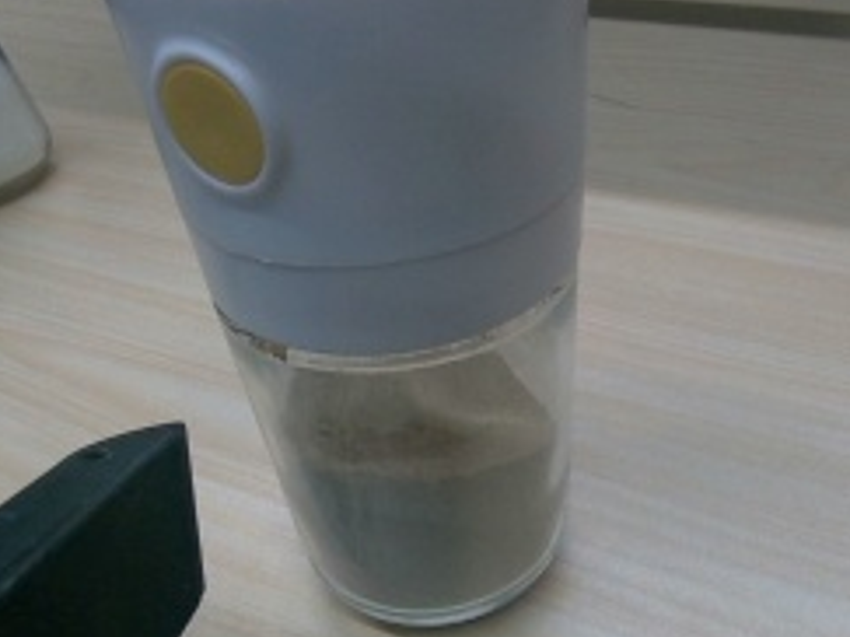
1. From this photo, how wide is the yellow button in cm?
1.2
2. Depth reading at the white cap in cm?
6.7
